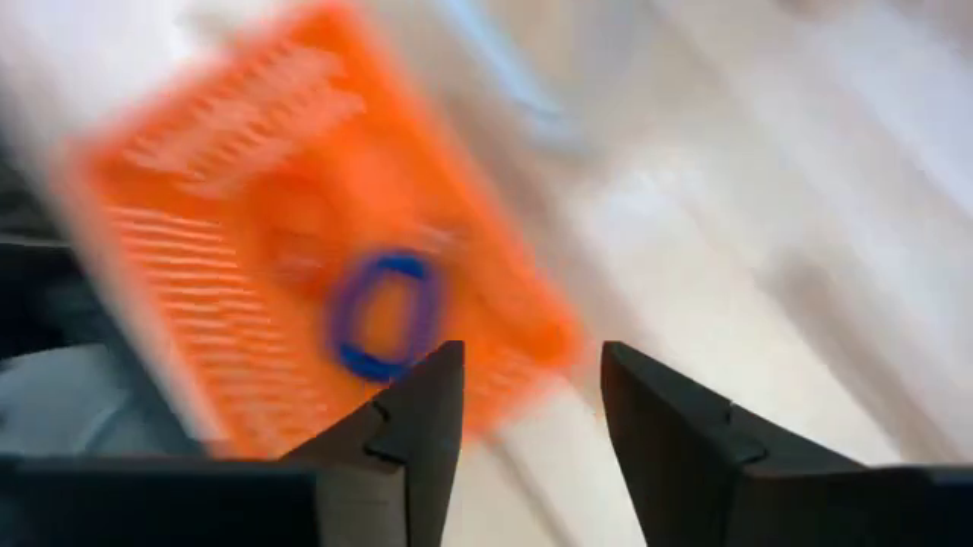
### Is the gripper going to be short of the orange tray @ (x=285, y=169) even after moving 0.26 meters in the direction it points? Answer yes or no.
No.

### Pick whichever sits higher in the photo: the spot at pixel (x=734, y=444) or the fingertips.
The fingertips.

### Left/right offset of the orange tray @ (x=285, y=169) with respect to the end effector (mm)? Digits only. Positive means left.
99

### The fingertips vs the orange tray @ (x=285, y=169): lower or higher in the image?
Lower.

